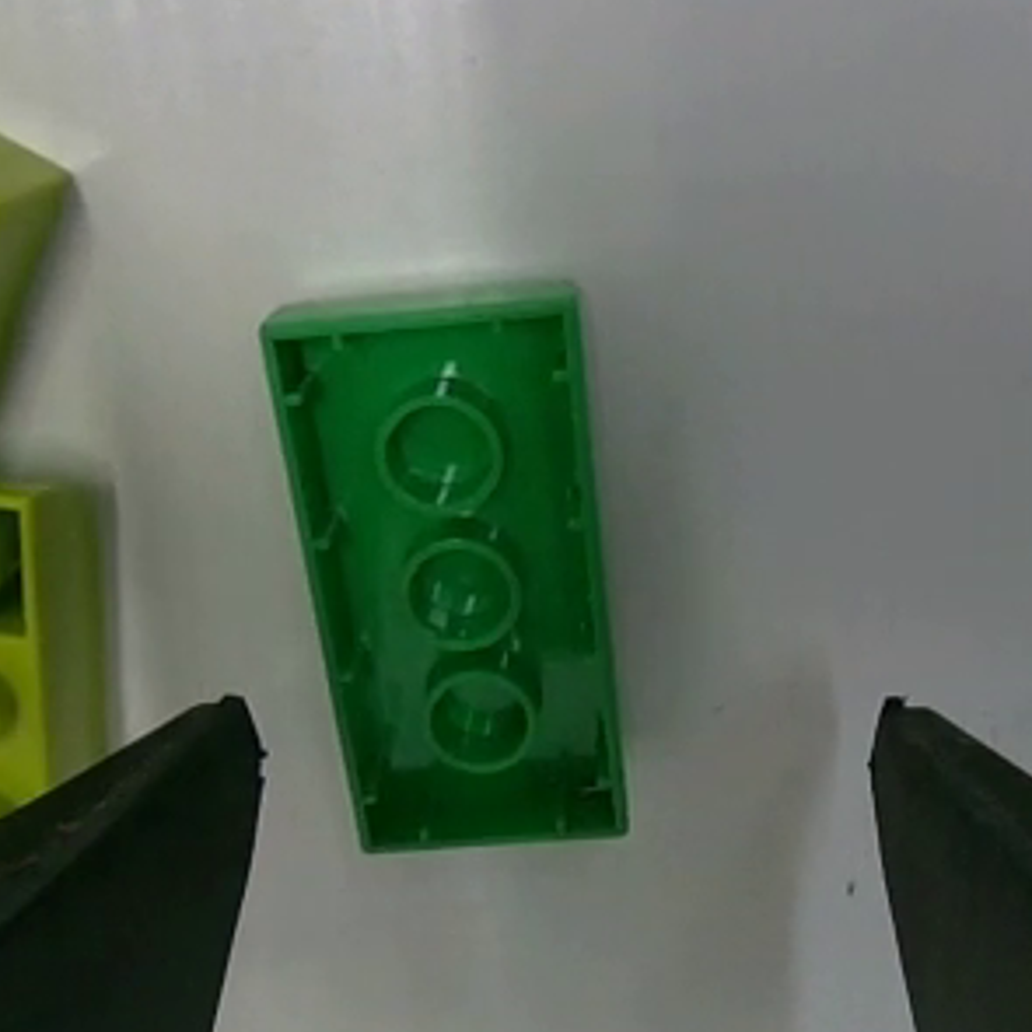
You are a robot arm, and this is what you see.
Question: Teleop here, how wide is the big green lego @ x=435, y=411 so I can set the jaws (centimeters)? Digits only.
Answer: 3.1

